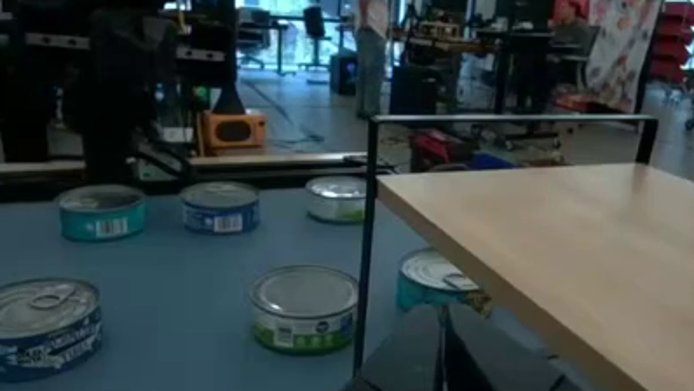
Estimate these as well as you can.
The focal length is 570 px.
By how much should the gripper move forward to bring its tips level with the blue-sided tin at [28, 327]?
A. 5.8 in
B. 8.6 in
B
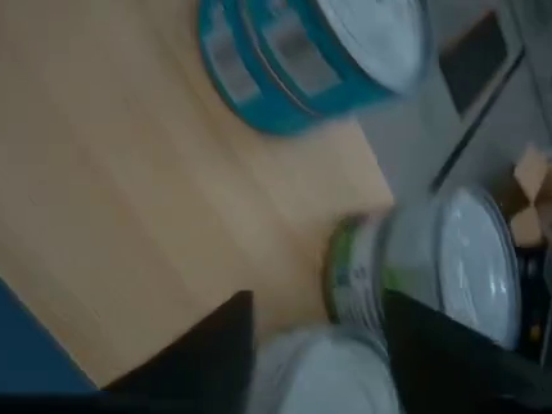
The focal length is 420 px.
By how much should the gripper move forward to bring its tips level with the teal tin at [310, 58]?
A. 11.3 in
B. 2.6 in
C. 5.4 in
B
